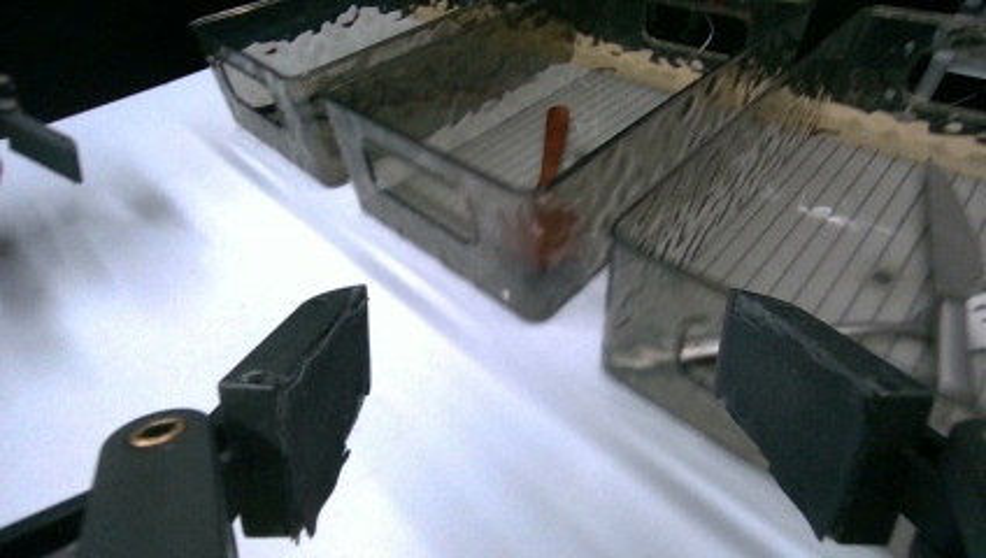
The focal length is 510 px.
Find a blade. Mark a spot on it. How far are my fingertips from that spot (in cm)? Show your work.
Where the fingertips would meet: at (532, 308), depth ≈ 11.2 cm
Blade: at (956, 259), depth ≈ 24.4 cm
Ahead = object depth - fingertip depth = 24.4 - 11.2 = 13.2 cm
Right of the fingertips ≈ 21.7 cm
Down from the fingertips ≈ -1.6 cm
Straight-line distance = √(ahead² + right² + down²) = √(13.2² + 21.7² + (-1.6)²) = 25.4 cm
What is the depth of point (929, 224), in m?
0.262
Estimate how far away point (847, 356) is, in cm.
7.1
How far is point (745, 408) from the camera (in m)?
0.090
